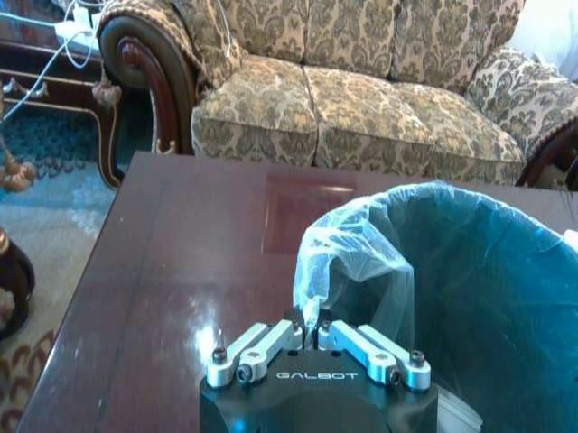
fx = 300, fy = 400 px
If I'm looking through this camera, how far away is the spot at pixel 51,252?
47.3 inches
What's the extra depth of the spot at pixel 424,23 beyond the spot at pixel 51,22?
16.7 inches
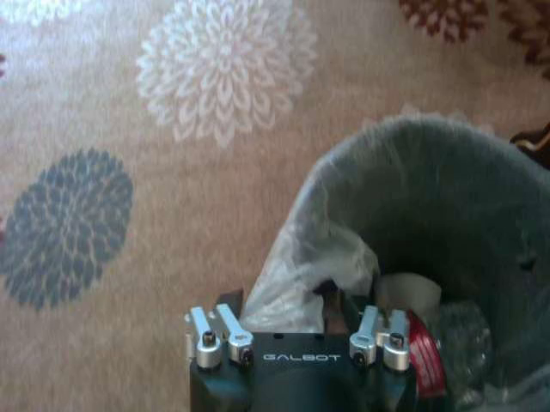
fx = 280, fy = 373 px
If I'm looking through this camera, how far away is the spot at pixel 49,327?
19.6 inches
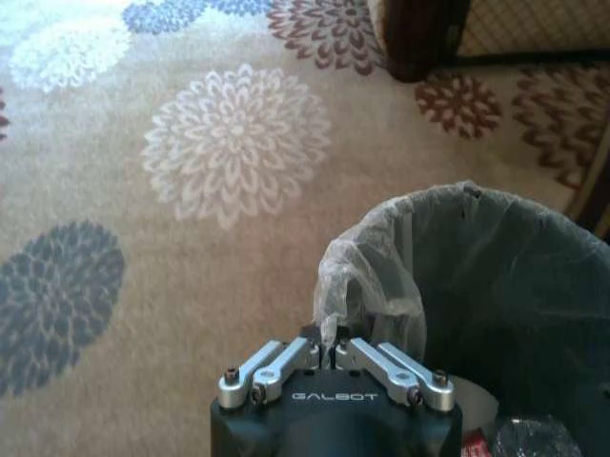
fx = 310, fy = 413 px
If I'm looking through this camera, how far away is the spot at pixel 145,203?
25.2 inches
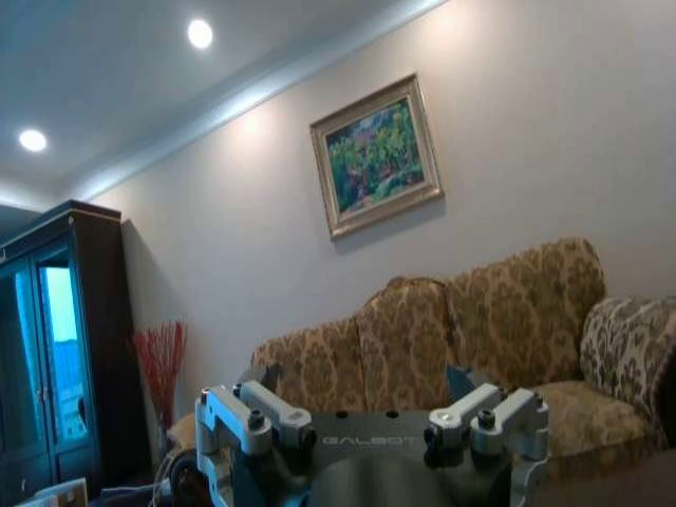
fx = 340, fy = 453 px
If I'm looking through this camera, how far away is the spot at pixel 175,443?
82.4 inches
